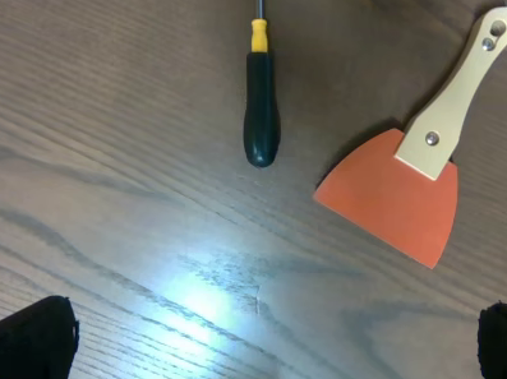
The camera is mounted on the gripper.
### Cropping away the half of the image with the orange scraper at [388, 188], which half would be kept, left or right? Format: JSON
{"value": "left"}

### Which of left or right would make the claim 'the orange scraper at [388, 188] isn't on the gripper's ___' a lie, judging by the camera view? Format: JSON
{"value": "right"}

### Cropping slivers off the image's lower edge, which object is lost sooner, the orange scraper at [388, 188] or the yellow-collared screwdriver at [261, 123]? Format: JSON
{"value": "the orange scraper"}

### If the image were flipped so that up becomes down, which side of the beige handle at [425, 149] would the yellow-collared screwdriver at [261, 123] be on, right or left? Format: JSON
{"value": "left"}

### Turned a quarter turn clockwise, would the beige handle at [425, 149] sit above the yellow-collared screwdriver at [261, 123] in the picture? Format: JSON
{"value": "no"}

